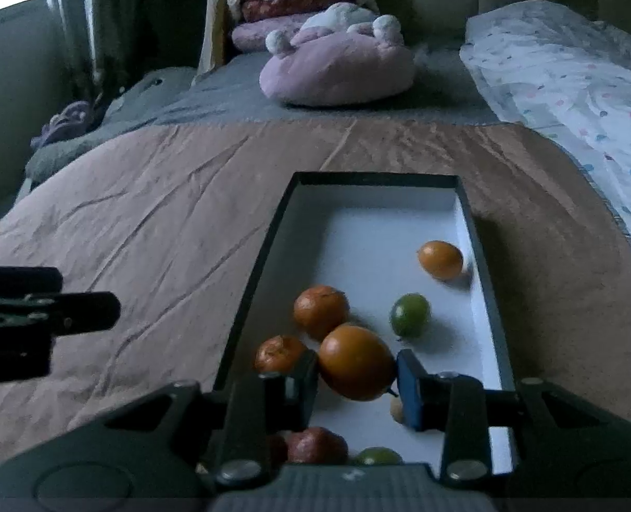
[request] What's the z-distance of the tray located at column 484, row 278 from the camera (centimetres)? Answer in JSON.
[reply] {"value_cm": 27.2}
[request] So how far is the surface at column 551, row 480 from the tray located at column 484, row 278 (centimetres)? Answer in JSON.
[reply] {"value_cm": 24.4}
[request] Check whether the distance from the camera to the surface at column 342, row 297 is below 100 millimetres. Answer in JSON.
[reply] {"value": false}
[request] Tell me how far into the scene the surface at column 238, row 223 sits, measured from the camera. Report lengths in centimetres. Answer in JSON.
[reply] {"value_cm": 40.8}
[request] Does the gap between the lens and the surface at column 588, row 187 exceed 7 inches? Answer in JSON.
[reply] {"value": true}
